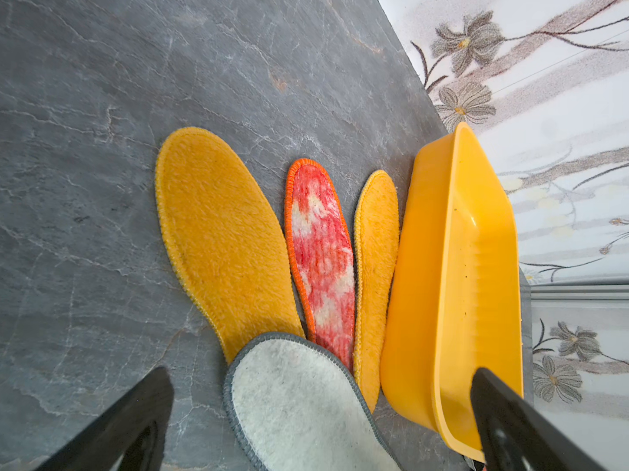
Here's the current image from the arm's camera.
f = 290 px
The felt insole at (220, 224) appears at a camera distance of 191 millimeters.
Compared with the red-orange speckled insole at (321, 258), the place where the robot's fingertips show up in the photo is lower.
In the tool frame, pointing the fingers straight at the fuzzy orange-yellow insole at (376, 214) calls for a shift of 57 millimeters right and 52 millimeters down.
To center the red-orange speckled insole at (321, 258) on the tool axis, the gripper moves 2 millimeters left and 53 millimeters down.
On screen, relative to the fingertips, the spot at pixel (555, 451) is lower.
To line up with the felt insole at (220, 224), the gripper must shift left.
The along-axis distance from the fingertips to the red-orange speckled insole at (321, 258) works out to 147 millimeters.
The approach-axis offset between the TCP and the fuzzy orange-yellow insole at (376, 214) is 224 millimeters.
